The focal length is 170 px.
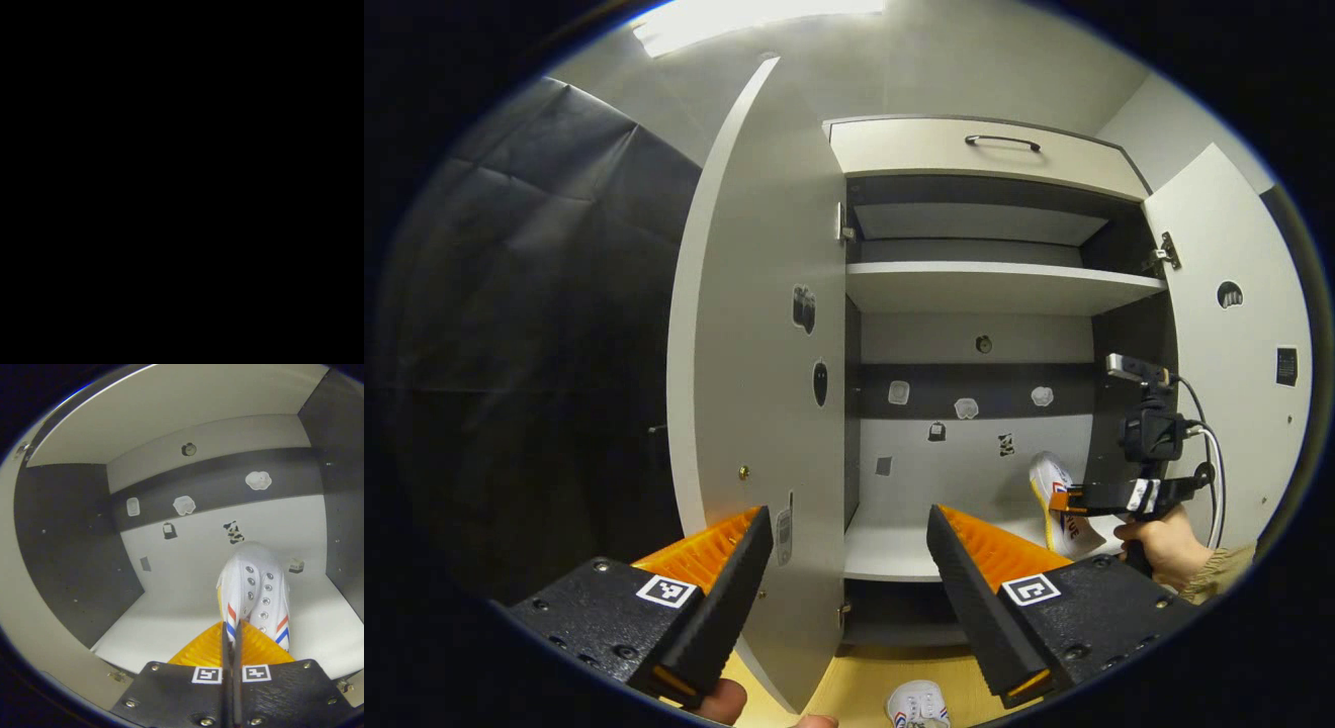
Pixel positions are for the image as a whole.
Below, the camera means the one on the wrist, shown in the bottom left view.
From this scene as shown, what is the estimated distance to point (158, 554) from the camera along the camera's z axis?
0.40 meters

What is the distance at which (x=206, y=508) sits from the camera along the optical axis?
0.32m

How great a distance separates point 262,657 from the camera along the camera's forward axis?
7.2 cm

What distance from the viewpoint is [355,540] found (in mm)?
139

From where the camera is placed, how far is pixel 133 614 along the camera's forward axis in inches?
14.24

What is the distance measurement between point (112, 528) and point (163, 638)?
303mm

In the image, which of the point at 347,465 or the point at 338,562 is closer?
the point at 347,465

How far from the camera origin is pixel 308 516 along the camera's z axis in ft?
0.79

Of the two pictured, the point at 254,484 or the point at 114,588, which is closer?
the point at 254,484

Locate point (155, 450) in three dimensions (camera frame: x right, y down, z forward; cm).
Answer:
(-7.5, -23.6, 31.4)

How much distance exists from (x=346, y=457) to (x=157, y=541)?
1.300 feet

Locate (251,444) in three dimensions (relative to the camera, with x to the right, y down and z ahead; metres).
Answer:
(0.111, -0.218, 0.240)

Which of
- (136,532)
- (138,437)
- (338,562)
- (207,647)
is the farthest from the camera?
(136,532)

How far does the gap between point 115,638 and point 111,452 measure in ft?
1.50

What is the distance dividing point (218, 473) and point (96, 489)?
28.8 cm

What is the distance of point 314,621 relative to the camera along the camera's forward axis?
0.570 feet

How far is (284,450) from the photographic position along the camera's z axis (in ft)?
0.71
